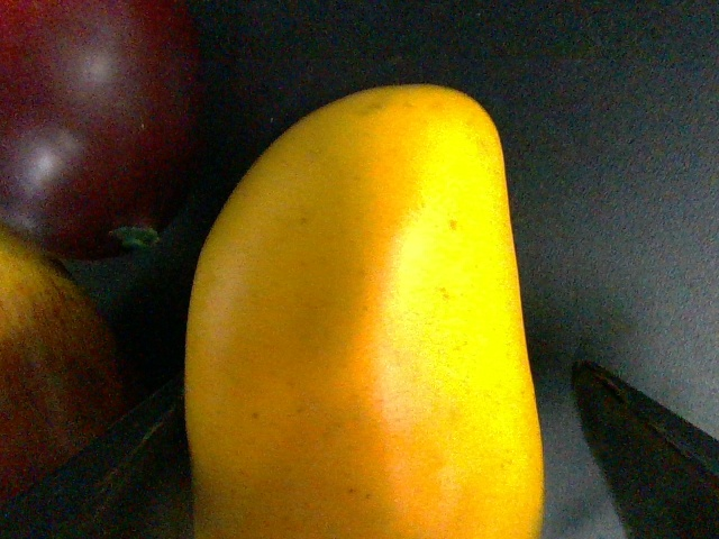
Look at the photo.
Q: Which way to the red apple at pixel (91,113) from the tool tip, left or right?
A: Pretty sure it's left.
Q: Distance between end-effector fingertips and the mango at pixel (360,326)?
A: 4.3 centimeters from the fingertips.
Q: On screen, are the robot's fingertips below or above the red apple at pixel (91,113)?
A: In the image, the robot's fingertips are below the red apple at pixel (91,113).
